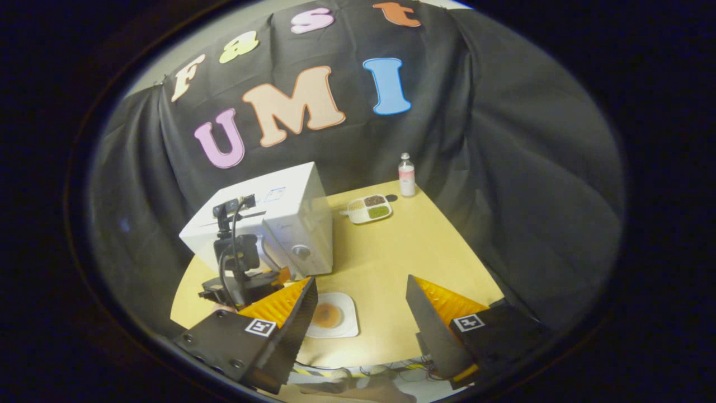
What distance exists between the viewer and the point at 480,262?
1.197 feet

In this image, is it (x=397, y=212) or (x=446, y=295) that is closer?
(x=446, y=295)

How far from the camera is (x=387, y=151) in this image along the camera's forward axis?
0.74m

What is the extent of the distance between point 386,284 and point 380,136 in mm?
623

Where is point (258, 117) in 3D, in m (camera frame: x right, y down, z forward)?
(-0.412, -0.413, 0.563)

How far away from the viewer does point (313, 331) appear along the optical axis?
0.31 metres

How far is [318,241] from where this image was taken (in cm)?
41.0

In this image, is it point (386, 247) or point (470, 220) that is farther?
point (470, 220)

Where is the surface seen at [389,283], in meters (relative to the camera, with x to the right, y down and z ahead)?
(0.076, 0.216, 0.406)

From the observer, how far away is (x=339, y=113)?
24.16 inches

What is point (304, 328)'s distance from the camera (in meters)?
0.09

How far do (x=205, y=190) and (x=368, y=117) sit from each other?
90.7 centimetres

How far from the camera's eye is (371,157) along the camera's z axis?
746 mm

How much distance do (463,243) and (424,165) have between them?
49.2 cm

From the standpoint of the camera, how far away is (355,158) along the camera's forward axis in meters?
0.74

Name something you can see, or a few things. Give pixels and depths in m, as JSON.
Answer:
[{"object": "white box-shaped microwave oven", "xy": [290, 218], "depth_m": 0.337}, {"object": "pink label", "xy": [406, 176], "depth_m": 0.650}, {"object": "white square plate", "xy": [334, 316], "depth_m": 0.341}, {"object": "white divided tray", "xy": [368, 207], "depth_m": 0.696}, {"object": "light wooden table", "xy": [414, 246], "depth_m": 0.490}]

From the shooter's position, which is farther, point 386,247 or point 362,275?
point 386,247

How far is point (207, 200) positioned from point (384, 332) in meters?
1.04
